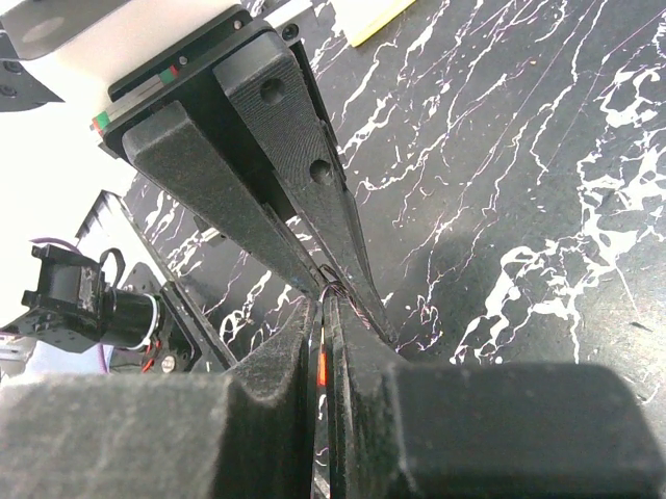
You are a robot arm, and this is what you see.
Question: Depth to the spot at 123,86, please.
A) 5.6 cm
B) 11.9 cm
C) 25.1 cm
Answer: B

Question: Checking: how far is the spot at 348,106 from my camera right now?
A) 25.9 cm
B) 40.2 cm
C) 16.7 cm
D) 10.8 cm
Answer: B

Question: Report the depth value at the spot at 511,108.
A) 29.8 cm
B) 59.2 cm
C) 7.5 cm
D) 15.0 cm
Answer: A

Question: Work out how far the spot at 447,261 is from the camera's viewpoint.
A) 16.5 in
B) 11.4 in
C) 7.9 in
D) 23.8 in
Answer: B

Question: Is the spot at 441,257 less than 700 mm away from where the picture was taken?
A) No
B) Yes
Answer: B

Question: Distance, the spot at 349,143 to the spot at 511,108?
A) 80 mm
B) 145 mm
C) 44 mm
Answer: B

